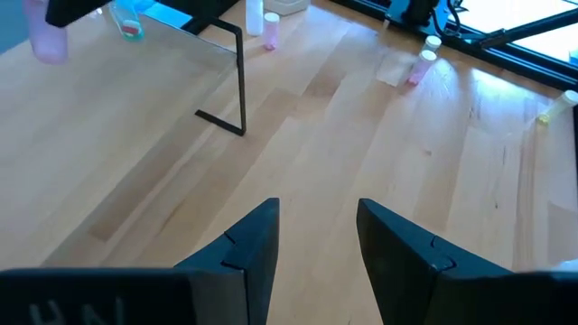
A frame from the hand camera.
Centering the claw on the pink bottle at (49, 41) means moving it 20.6 cm left and 7.0 cm up.
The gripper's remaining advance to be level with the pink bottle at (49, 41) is 15.6 cm.
